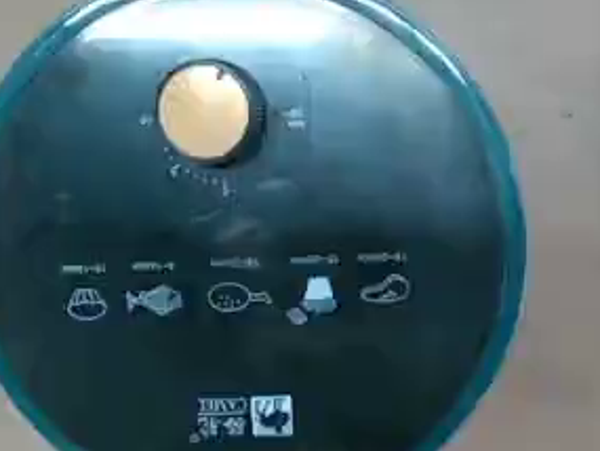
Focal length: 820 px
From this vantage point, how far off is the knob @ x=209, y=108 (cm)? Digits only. 27.2
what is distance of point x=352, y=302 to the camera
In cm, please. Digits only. 29.7
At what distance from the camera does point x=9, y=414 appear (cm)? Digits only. 59.3
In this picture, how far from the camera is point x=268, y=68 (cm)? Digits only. 29.0
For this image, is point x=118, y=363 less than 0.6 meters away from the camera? Yes.
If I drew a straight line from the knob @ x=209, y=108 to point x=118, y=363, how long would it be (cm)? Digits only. 10.4
